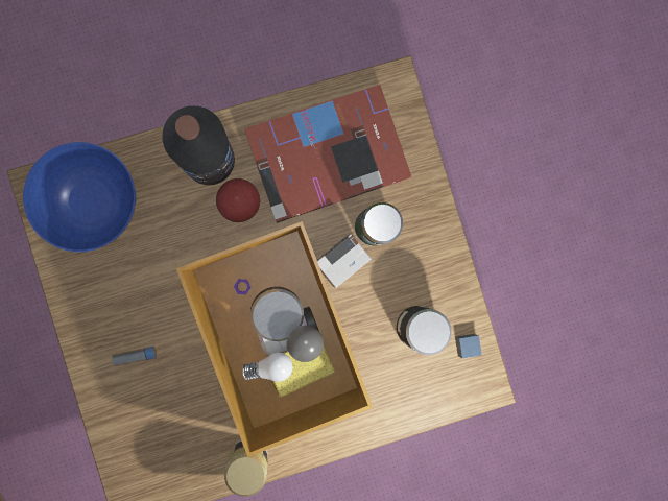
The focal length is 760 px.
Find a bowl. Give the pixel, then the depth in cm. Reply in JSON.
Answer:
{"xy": [79, 196], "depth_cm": 127.9}

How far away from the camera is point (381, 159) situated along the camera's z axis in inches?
50.91

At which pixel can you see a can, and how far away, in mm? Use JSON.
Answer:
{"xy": [424, 330], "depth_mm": 1210}

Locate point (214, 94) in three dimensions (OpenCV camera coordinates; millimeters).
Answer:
(-301, -393, 1905)

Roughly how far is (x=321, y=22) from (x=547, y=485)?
1.32 m

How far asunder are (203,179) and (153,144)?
0.15 m

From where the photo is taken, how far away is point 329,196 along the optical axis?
128.5cm

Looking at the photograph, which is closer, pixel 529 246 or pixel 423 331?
pixel 423 331

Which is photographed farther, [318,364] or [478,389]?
[478,389]

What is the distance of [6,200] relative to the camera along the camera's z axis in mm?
1864

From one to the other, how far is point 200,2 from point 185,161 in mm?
996

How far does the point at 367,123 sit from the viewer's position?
1.29 meters

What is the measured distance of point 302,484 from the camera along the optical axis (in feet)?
6.24

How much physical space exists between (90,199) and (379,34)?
3.162 ft

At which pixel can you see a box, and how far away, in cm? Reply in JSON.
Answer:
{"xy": [342, 260], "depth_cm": 123.2}

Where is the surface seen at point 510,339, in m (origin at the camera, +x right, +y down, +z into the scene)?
(0.455, 0.229, 1.947)

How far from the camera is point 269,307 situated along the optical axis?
1198 millimetres

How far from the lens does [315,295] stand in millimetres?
1306

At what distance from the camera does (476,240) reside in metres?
1.95

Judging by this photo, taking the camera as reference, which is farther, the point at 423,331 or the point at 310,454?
the point at 310,454
